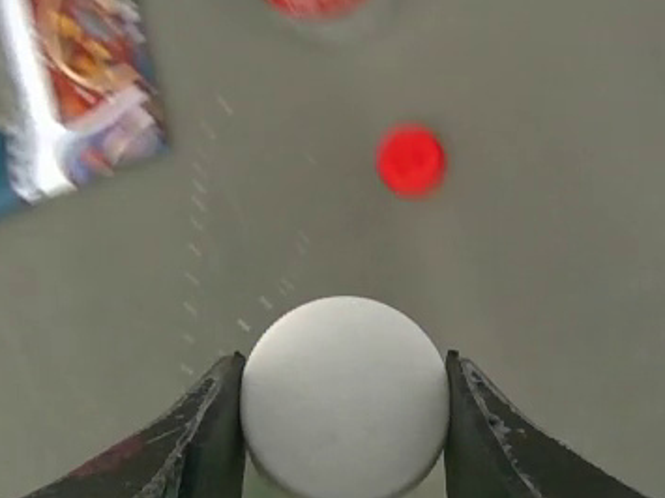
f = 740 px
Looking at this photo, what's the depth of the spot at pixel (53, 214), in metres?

Roughly 0.409 m.

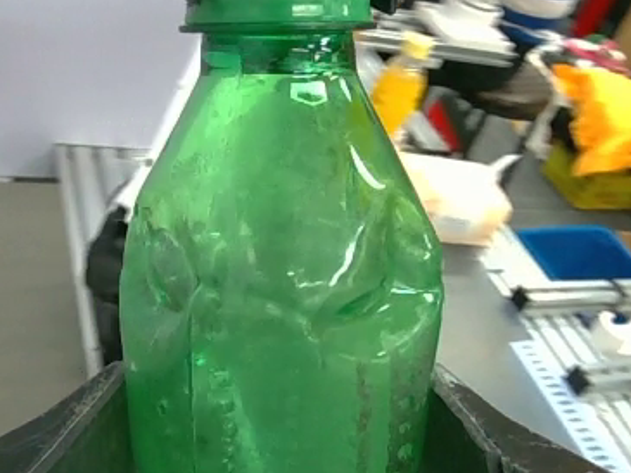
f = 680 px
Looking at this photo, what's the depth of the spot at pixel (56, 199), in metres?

Roughly 0.726 m.

